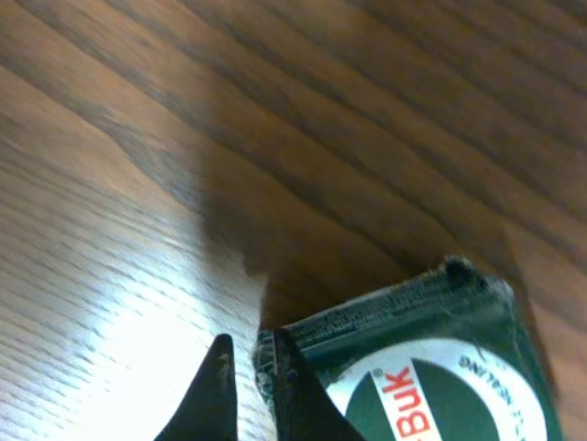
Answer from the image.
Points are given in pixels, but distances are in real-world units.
How far is the spot at pixel (193,243) away from the spot at pixel (523,21)?
Answer:
about 10.2 centimetres
The spot at pixel (233,315) and the spot at pixel (400,337): distance?
Answer:
about 4.6 centimetres
How far is the spot at pixel (193,243) from me, looking through this camera?
Answer:
about 11.3 centimetres
How far away does the spot at pixel (400,337) sit from the point where this was shot?
Answer:
about 9.7 centimetres
Distance of the spot at pixel (201,196) from the lens?
Answer:
about 11.1 centimetres
Straight-line distance, the spot at pixel (166,418) to the spot at pixel (520,401)?
Answer:
about 9.3 centimetres
Which one is farther, camera-wise: the spot at pixel (166,418) or the spot at pixel (520,401)?
Answer:
the spot at pixel (166,418)
